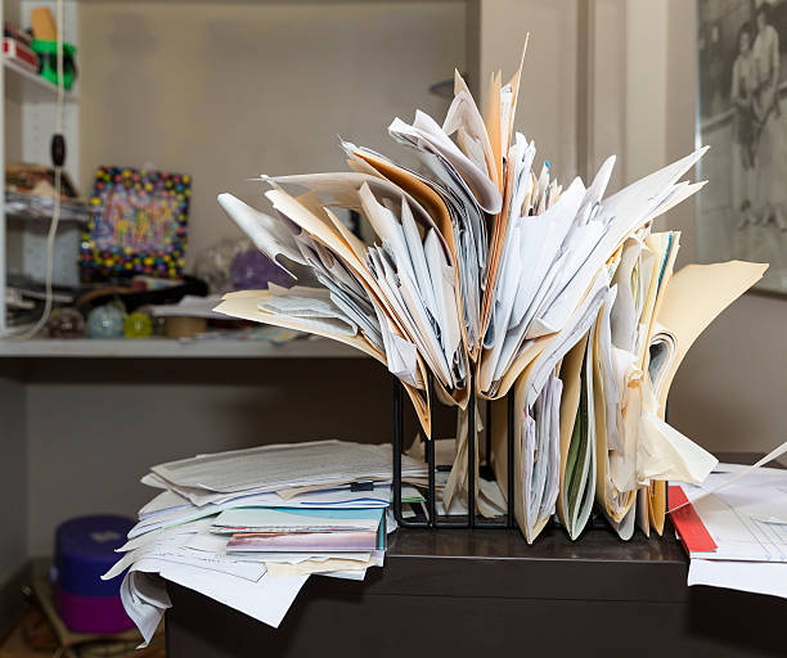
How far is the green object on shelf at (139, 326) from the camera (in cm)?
212.1
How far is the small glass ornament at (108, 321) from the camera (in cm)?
209.8
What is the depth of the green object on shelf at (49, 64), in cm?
221.0
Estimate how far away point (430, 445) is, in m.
0.678
